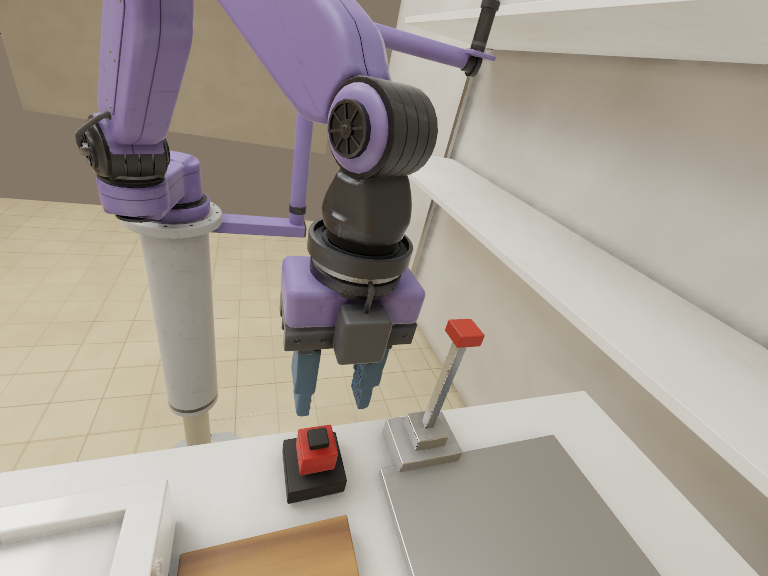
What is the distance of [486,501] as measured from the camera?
388 millimetres

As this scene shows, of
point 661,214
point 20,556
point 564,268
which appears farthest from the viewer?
point 661,214

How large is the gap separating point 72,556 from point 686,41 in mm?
1148

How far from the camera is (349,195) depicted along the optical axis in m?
0.20

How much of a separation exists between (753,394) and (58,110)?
247.10 inches

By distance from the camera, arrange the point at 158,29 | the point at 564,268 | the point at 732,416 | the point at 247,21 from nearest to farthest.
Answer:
the point at 247,21
the point at 158,29
the point at 732,416
the point at 564,268

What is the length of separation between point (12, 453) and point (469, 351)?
67.86 inches

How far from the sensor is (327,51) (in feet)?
0.60

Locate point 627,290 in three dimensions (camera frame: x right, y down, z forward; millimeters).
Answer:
(565, 6, 812)

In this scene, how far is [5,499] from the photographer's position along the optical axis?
310mm

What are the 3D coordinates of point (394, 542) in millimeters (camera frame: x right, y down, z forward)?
(10, 251, 346)

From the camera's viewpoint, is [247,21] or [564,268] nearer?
[247,21]

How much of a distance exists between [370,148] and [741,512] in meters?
1.12

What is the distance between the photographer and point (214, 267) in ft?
7.37

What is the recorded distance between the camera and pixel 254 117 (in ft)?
16.04

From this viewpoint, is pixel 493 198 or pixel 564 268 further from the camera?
pixel 493 198

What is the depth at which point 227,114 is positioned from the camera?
477.3 cm

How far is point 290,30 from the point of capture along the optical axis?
0.20 meters

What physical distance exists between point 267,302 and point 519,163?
4.960 feet

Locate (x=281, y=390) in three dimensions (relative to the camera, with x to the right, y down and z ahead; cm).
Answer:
(-45.6, 45.6, 155.8)

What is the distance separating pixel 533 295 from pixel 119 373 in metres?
1.70

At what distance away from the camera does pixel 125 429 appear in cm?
127.2

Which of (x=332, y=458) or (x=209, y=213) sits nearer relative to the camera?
(x=332, y=458)
